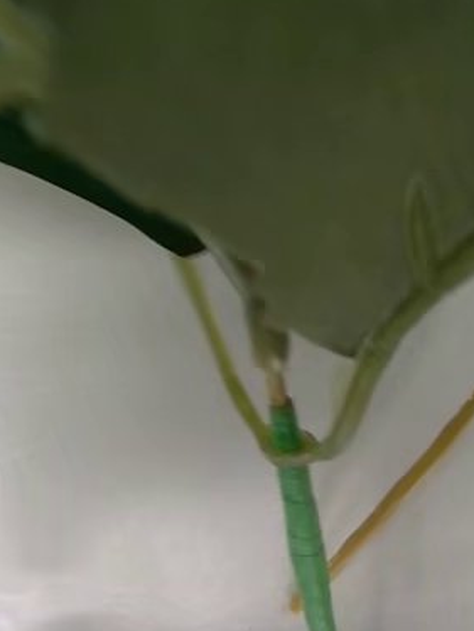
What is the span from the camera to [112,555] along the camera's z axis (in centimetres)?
12.4

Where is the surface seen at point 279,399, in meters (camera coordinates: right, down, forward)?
(0.008, 0.015, 0.118)

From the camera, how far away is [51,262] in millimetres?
113

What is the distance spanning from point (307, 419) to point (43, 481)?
4.9cm

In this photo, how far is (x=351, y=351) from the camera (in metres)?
0.116

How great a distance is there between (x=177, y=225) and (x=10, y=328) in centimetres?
3.4

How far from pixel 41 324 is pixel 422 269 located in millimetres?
64

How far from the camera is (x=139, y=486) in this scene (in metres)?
0.121

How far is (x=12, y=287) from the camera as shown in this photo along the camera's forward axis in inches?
4.47

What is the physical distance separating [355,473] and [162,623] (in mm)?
48

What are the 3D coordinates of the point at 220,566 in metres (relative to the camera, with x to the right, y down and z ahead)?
(-0.003, 0.048, 0.124)

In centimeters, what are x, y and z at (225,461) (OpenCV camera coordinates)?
(-0.2, 2.7, 12.0)

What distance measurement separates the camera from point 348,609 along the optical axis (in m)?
0.127

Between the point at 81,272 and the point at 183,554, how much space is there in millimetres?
56

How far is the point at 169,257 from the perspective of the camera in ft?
0.371

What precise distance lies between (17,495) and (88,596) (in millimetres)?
24

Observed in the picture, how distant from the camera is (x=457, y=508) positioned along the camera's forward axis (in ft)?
0.402

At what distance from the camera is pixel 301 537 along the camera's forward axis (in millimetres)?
123
